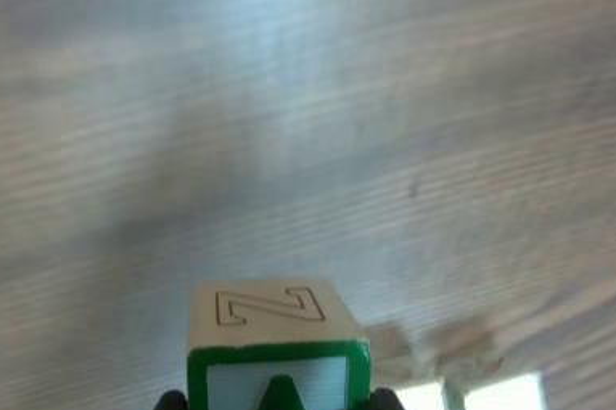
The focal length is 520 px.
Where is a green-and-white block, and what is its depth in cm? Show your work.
Pixel: (279, 352)
Opposite edges: (188, 391), (369, 391)
Apparent span = 369 - 188 = 181 px
Physical span ≈ 2.9 cm
Distance from the camera = focal length × physical span / apparent span = 520 × 2.9 / 181 = 8.3 cm
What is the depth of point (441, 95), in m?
0.21
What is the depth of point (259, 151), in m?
0.21
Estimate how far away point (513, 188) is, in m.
0.23
